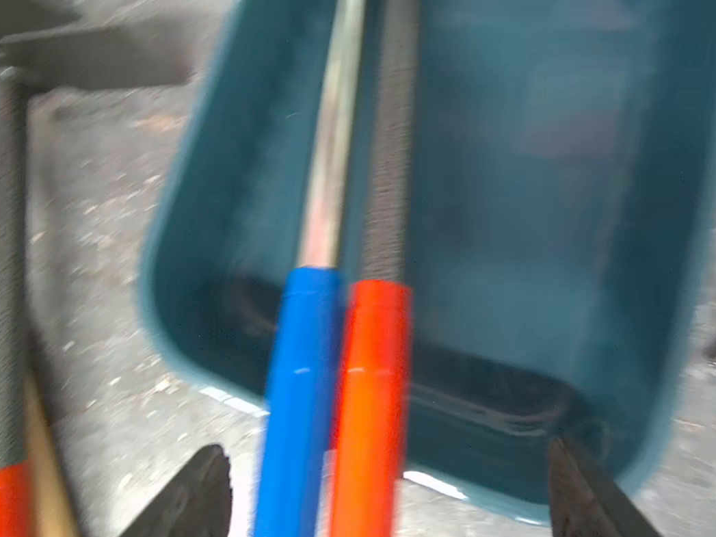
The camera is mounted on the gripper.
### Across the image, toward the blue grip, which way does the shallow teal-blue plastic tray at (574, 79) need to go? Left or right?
left

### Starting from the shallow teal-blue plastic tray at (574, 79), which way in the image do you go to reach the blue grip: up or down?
down

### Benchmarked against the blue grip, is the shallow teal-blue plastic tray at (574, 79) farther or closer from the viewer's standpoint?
farther

